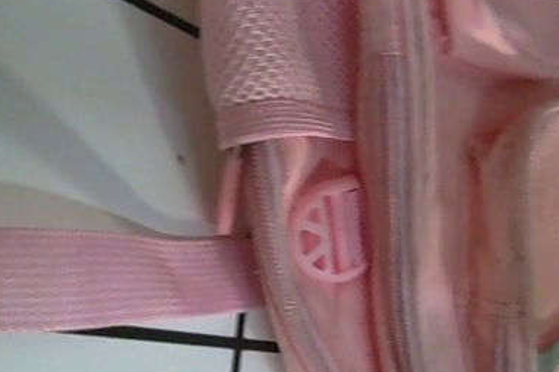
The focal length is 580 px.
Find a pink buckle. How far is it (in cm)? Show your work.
Position in the image: (327, 236)
Opposite edges: (323, 184), (331, 281)
Size in pixels = sqrt((331 - 323)^2 + (281 - 184)^2) = 97 px
Actual size ≈ 3.1 cm
Distance = focal length * actual size / size in pixels = 580 * 3.1 / 97 = 18.5 cm
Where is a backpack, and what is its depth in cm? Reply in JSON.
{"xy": [428, 68], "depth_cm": 18.3}
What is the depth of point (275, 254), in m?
0.17
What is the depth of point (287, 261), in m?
0.17
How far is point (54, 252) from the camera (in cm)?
15.6
